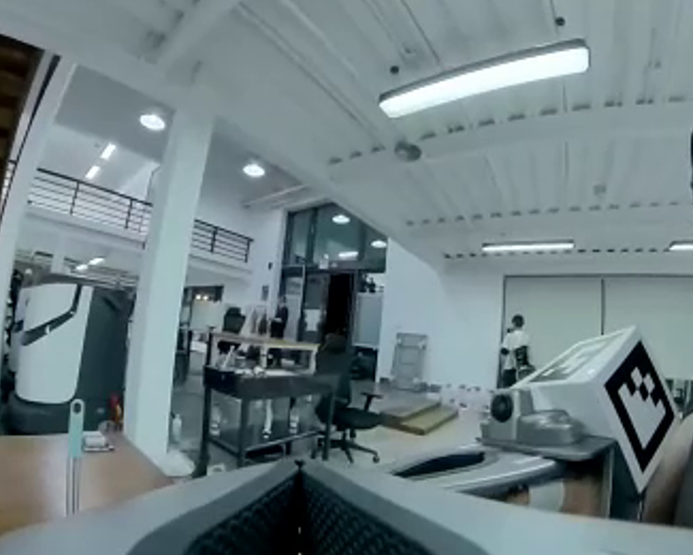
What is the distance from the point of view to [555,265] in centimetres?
500.5

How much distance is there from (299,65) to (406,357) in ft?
16.170

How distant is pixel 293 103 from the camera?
7.495 feet

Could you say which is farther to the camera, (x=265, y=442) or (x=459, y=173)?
(x=459, y=173)

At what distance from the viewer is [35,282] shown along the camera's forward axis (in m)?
1.398

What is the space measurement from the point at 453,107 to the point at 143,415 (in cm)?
288.6

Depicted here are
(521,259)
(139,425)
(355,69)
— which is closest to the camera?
(139,425)

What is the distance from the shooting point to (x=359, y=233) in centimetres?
598.7

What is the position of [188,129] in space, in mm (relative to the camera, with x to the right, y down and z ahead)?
(-971, -969, 1804)

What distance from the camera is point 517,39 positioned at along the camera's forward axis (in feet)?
5.084

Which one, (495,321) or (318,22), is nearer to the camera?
(318,22)

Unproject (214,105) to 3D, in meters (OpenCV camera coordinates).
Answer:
(-0.873, -1.210, 1.972)

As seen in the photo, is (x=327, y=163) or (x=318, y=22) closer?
(x=318, y=22)

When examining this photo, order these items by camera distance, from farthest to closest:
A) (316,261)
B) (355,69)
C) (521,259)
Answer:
(316,261), (521,259), (355,69)

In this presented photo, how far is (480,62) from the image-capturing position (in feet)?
4.808

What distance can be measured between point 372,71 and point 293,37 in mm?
550

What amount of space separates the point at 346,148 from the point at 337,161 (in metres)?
0.223

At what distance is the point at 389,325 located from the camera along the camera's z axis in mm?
5923

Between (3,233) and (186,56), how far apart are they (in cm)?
156.9

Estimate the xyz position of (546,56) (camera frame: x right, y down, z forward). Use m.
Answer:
(0.985, -1.057, 1.299)

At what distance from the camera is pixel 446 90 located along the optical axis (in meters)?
1.639

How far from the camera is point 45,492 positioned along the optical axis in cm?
42.2

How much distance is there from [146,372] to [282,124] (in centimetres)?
216.3
